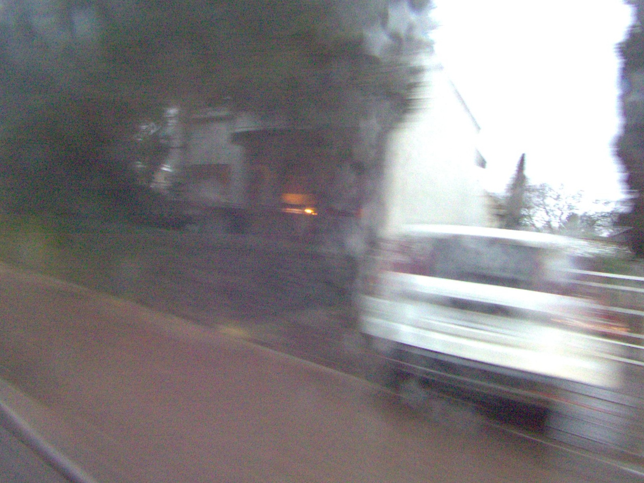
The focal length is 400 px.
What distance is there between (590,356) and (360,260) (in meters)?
5.69

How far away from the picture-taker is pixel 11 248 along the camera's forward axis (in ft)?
28.1

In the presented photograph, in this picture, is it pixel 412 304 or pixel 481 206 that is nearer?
pixel 412 304

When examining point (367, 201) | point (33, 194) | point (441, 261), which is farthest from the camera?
point (367, 201)

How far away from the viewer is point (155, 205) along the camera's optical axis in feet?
23.9

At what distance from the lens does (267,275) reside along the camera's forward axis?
5751 mm

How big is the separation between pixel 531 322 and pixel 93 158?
8.56m

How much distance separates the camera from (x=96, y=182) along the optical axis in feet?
22.8

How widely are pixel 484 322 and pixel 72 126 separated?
19.0 ft

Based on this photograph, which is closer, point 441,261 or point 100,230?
point 441,261

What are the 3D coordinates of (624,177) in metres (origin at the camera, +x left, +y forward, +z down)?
(-4.92, 6.60, -1.00)

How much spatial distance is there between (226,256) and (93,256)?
323 cm

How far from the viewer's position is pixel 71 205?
24.1 feet

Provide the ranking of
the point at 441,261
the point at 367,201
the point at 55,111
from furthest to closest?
the point at 367,201 > the point at 55,111 > the point at 441,261

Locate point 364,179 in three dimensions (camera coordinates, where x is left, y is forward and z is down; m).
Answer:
(-0.63, 6.00, -0.90)

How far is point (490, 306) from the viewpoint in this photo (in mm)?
3127

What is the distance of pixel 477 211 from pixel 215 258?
15909 mm

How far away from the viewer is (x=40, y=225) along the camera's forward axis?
7.92 meters

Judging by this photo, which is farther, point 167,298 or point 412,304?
point 167,298

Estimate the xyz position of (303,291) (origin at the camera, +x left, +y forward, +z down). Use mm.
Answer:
(316, 6692, 819)

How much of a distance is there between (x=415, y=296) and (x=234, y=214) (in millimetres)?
8020

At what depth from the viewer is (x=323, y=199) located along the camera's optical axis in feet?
25.8

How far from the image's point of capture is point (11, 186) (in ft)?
27.6
